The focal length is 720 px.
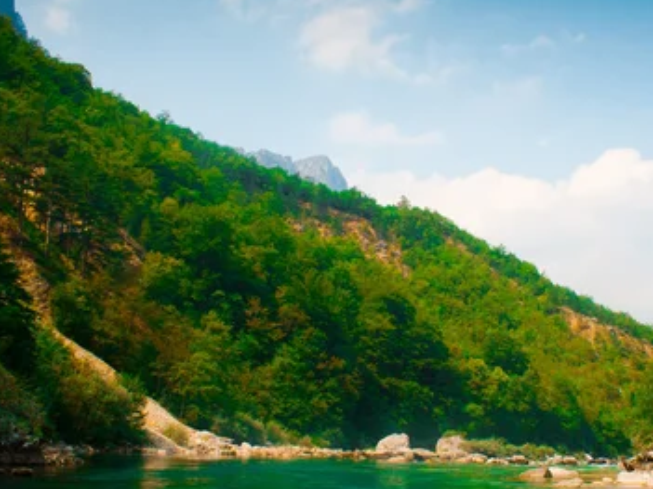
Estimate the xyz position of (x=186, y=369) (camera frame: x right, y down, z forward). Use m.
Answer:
(-11.22, 10.17, 59.56)

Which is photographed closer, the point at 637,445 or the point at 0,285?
the point at 0,285

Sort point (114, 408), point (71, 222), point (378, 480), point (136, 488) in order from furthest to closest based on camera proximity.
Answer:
point (71, 222)
point (114, 408)
point (378, 480)
point (136, 488)

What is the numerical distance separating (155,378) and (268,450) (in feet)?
37.4

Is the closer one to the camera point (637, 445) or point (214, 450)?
point (214, 450)

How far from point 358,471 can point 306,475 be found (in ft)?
22.2

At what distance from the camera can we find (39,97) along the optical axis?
74280 millimetres

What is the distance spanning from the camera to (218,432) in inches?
2393

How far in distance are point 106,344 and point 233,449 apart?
12.8 meters

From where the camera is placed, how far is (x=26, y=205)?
208ft

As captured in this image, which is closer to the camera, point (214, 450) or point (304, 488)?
point (304, 488)

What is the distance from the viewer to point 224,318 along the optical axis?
7983cm

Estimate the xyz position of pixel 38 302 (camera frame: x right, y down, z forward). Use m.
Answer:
(-20.52, 4.19, 53.72)

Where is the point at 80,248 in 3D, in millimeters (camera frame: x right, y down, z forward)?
(-21705, 393, 66579)

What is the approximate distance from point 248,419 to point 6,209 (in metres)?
26.9

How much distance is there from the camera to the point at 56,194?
62.9 m

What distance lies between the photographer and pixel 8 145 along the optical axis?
6054 centimetres

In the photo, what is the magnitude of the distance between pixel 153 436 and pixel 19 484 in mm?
24954

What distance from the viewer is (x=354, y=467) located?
144 feet

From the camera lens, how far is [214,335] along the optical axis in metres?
70.9

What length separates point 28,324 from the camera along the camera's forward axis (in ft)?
114

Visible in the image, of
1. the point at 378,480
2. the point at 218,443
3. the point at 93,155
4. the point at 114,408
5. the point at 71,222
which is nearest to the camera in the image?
the point at 378,480

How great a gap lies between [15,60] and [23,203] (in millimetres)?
24320
